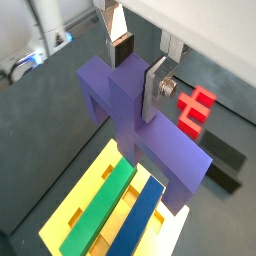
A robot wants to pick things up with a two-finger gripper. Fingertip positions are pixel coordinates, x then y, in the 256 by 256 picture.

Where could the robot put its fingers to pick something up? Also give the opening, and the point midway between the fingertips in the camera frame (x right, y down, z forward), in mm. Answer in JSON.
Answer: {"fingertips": [[173, 104], [189, 117]], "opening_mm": 66, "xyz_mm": [196, -47, 541]}

